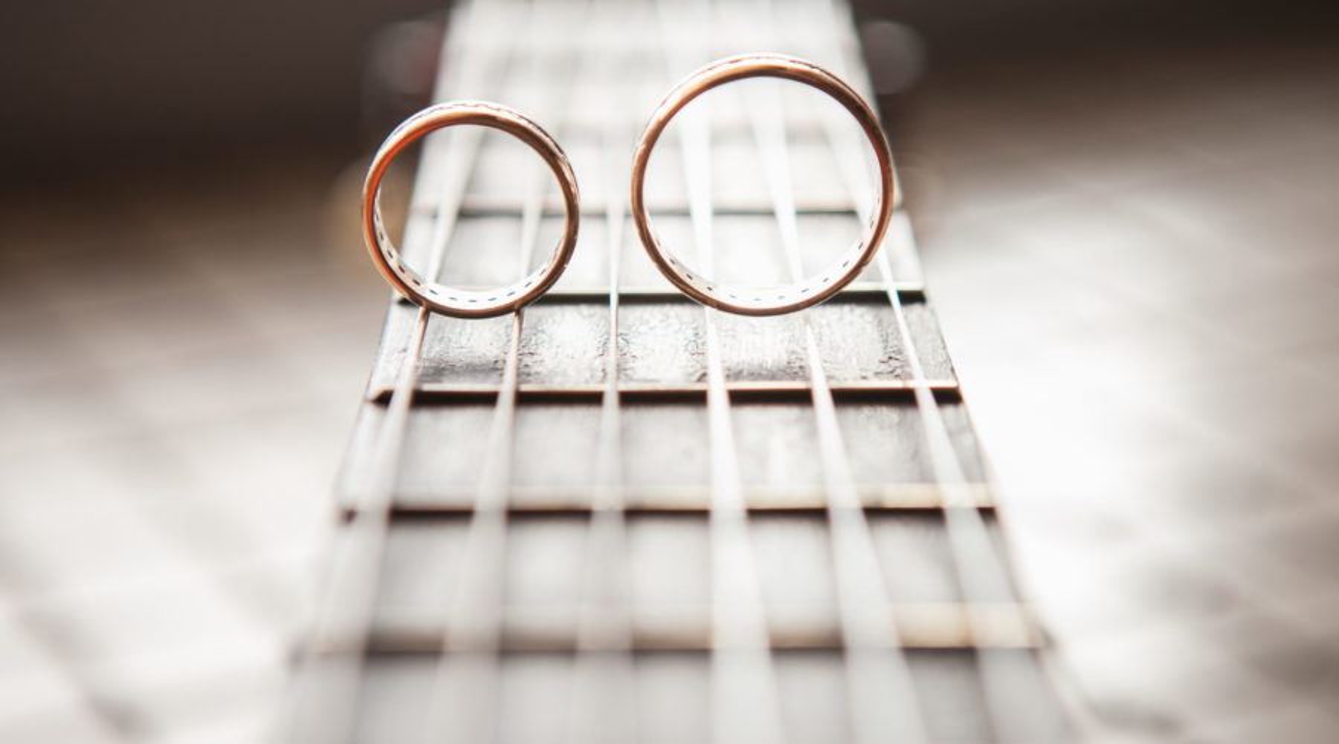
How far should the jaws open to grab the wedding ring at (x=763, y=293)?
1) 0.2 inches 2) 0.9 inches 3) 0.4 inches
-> 2
